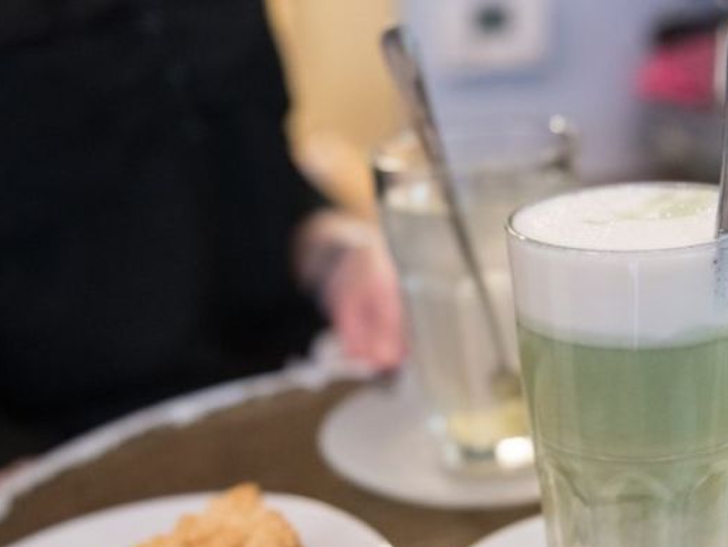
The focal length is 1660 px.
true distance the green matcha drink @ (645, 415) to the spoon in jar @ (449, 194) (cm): 18
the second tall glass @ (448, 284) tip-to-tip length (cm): 14
